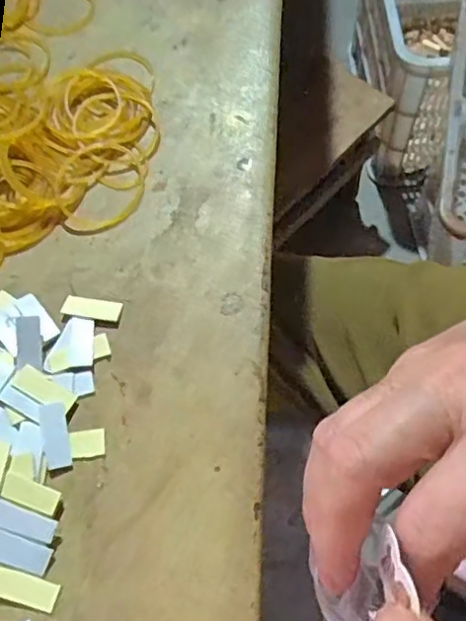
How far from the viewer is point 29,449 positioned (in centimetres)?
26.5

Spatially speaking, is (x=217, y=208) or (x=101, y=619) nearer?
(x=101, y=619)

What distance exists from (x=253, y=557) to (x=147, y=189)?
188mm

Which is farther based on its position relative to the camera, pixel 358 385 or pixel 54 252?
pixel 358 385

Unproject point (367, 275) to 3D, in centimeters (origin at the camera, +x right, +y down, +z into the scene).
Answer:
(11.9, -3.1, 53.4)

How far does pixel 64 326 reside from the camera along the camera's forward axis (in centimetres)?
29.2

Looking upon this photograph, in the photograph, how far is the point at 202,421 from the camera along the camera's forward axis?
10.74 inches

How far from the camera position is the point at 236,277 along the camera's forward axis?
0.301 meters

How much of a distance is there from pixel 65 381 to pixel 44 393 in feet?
0.034

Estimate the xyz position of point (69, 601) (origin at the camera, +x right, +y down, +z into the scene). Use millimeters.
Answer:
(-64, 114, 247)

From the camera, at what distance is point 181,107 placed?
34.4cm

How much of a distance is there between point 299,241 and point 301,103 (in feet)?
0.906

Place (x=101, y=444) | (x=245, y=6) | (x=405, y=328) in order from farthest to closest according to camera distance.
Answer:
(x=405, y=328)
(x=245, y=6)
(x=101, y=444)

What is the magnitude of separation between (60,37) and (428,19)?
0.995 meters

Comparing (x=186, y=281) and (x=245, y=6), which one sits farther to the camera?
(x=245, y=6)

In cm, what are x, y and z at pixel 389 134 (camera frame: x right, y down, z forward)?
(26.8, -30.2, 102.5)

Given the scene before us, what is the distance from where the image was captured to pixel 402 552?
0.599ft

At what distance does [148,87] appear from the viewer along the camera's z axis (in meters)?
0.348

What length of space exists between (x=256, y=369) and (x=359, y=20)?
98.8 cm

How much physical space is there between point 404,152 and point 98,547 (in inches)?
38.35

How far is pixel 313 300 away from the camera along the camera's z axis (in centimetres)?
54.2

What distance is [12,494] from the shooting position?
0.256 metres

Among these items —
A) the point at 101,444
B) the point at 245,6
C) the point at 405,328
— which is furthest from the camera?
the point at 405,328
